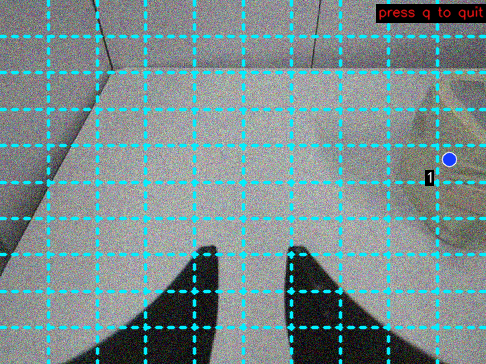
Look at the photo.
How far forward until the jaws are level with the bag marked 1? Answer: Roughly 253 mm
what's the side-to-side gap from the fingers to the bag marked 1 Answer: Right by 199 mm
